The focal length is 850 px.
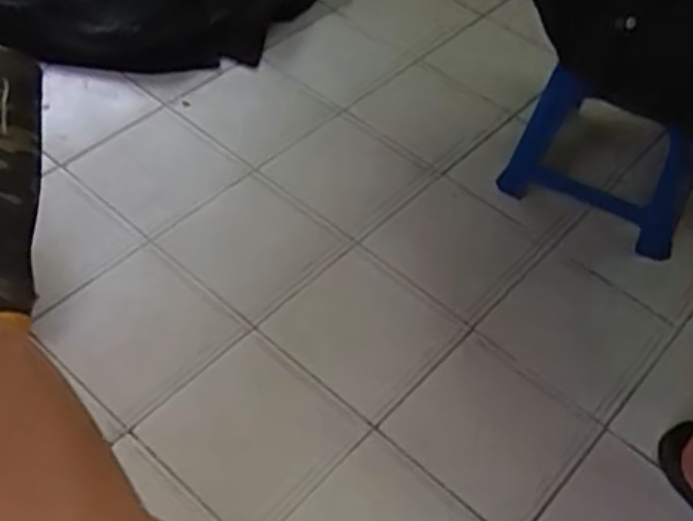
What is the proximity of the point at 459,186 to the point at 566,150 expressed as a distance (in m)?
0.23

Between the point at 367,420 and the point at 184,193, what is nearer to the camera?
the point at 367,420

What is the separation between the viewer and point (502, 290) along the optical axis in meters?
1.17

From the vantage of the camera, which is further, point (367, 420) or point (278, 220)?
point (278, 220)

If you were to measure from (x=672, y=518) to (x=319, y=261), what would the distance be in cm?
52.6

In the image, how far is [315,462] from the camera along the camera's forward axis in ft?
3.31

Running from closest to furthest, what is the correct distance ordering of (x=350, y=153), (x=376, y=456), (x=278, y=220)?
(x=376, y=456) → (x=278, y=220) → (x=350, y=153)

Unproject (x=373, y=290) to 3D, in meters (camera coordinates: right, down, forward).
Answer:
(0.036, 0.039, 1.149)

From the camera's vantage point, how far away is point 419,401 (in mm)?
1035

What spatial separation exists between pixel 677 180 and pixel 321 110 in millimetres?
549

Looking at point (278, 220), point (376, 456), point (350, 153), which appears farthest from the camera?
point (350, 153)

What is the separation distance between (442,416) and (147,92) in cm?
70.8

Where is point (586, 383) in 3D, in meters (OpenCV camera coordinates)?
(0.304, 0.155, 1.090)

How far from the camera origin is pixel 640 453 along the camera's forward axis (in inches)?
41.12

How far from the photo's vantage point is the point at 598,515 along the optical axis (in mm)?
976

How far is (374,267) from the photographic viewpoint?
117.7 cm

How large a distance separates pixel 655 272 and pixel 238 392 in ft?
2.01

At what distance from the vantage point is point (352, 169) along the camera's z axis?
1.31 meters

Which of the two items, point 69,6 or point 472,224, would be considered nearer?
point 472,224

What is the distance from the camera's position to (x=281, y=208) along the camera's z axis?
121.1 centimetres

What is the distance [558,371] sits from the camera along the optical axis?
43.14 inches

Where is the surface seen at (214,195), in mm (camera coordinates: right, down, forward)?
(-189, -94, 1218)

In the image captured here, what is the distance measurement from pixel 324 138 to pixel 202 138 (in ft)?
0.61
